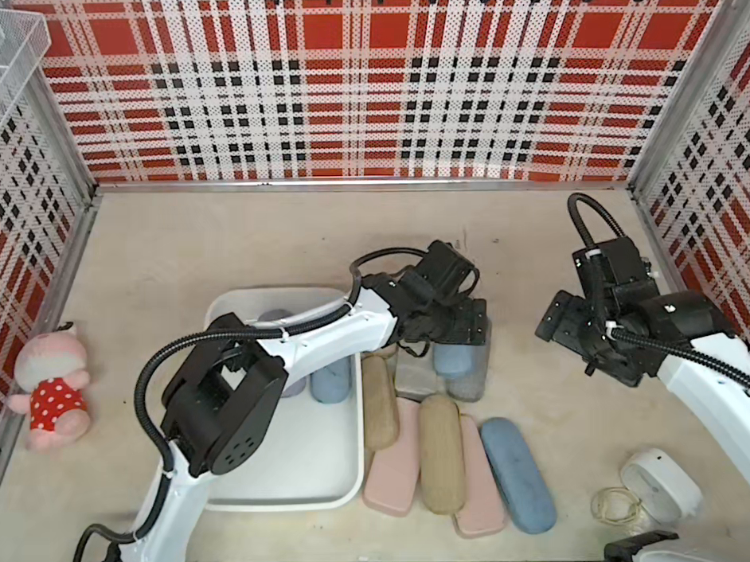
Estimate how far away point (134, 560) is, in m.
0.627
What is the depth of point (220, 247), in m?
1.129
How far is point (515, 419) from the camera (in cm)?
91.3
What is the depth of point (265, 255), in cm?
112.3
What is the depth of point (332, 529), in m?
0.807
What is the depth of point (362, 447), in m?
0.811
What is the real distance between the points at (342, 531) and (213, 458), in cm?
36.3
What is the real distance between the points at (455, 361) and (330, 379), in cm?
19.6
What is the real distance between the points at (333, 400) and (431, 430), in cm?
16.4
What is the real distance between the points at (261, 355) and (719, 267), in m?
0.881
